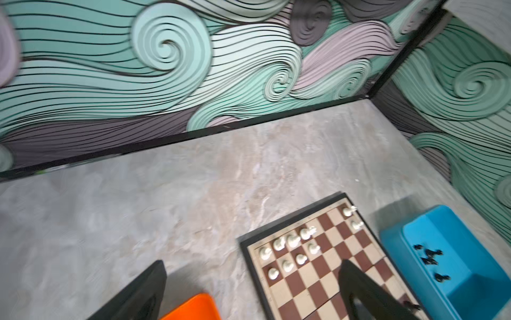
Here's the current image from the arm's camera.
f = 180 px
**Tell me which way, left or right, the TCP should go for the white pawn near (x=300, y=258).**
right

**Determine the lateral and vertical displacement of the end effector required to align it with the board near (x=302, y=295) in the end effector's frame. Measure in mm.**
right: 91, down: 247

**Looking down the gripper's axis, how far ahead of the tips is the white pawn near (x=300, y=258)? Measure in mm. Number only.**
168

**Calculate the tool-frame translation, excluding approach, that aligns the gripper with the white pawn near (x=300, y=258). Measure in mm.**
right: 95, down: 213

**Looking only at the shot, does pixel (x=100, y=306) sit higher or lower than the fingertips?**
lower

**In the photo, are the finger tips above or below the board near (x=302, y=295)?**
above

